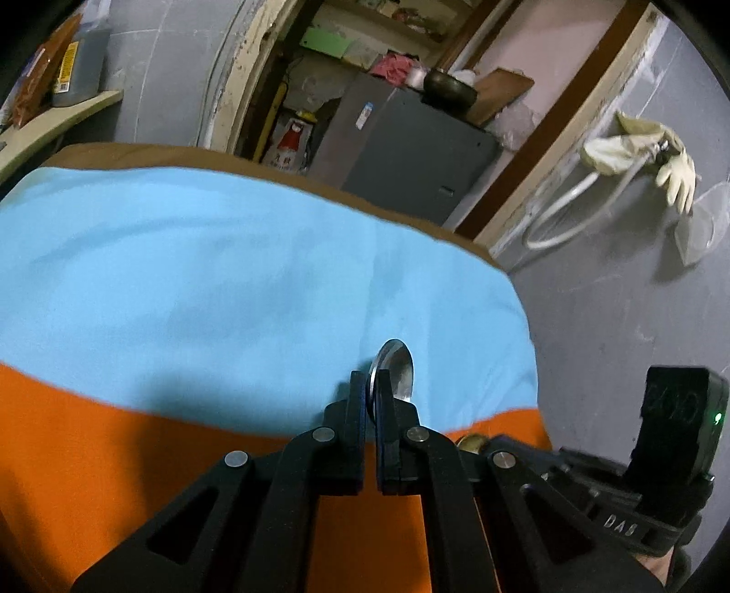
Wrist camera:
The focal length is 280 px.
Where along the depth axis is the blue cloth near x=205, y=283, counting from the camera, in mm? Roughly 115 mm.
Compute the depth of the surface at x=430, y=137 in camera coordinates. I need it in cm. It's 78.8 cm away.
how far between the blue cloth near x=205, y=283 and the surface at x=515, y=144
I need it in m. It comes to 0.913 m.
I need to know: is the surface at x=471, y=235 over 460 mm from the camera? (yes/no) yes
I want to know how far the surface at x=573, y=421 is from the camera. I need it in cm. About 51.1 cm from the camera.
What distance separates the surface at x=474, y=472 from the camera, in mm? Roughly 67 mm from the viewpoint.
